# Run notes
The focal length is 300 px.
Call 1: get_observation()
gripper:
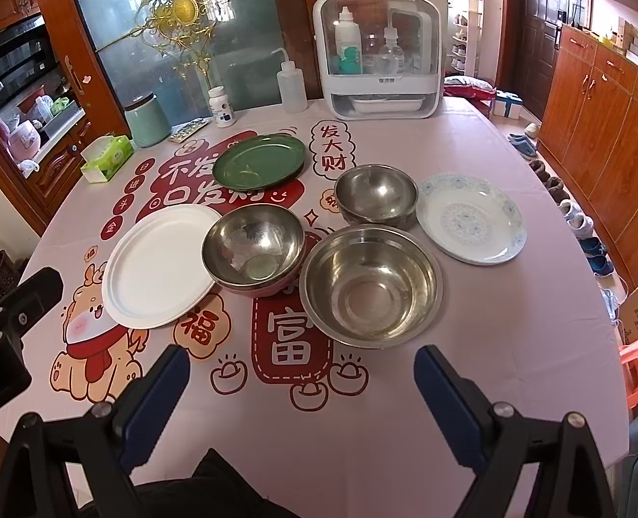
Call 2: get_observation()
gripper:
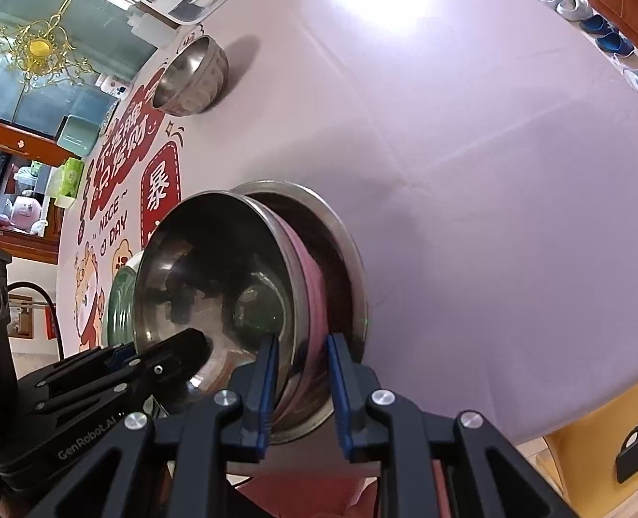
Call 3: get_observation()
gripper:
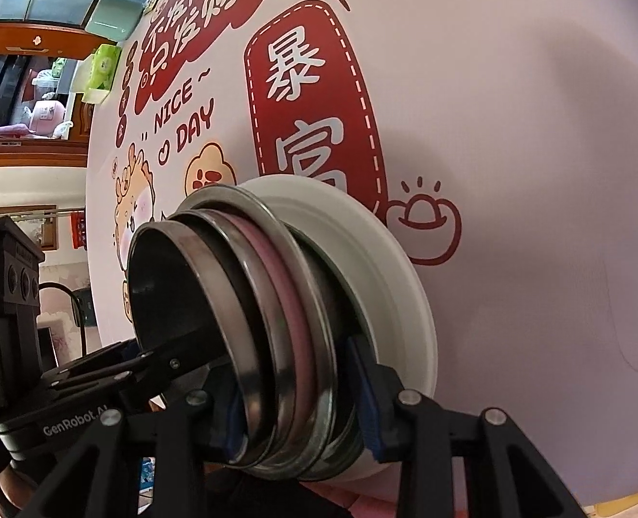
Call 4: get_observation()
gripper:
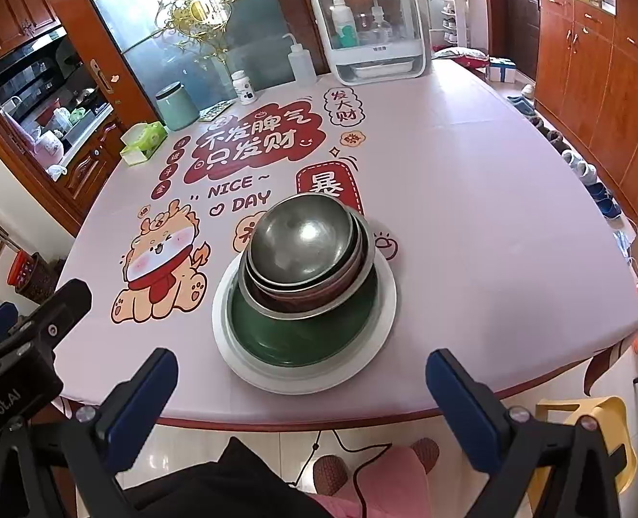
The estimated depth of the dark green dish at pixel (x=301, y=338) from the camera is 11.4in.
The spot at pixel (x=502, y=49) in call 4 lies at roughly 83.4in from the camera.
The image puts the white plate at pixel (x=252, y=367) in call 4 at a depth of 12.0in.
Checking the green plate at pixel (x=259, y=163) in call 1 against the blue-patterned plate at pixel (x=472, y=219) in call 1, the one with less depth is the blue-patterned plate.
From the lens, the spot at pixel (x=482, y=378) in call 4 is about 10.3in away.
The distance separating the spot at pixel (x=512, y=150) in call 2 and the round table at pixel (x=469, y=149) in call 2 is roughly 1.1in.
